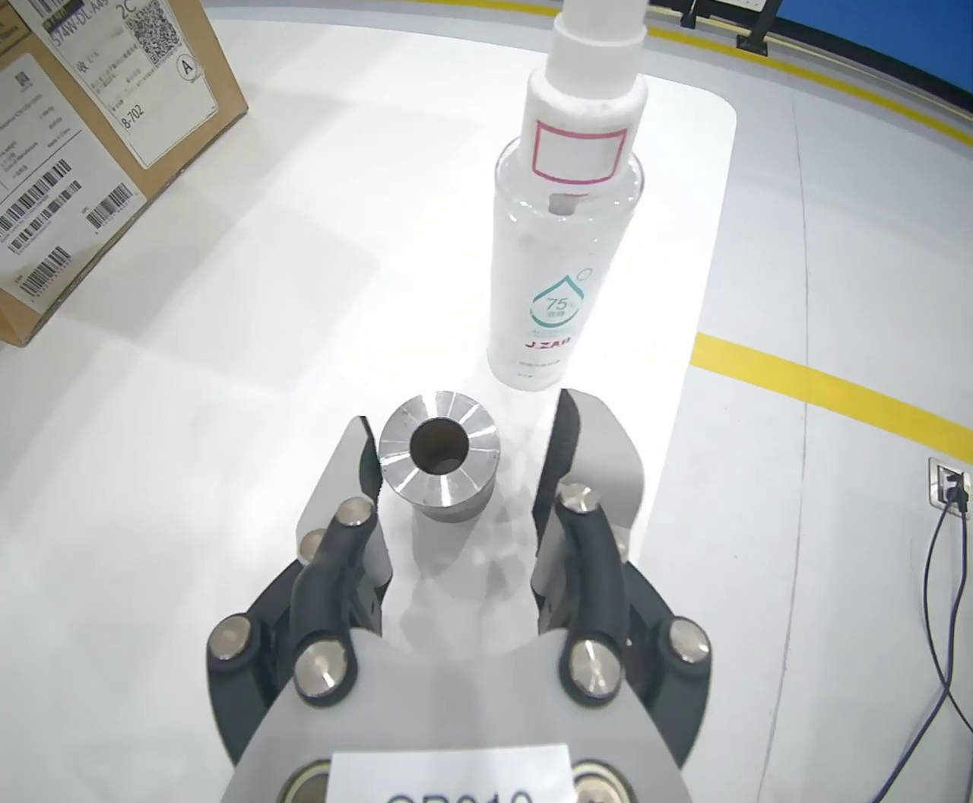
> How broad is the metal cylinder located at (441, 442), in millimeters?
34mm
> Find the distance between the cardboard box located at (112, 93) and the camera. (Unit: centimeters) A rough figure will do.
18cm
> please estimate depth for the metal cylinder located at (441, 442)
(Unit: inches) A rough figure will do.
5in
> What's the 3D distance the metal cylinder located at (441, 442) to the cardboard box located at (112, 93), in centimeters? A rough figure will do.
28cm
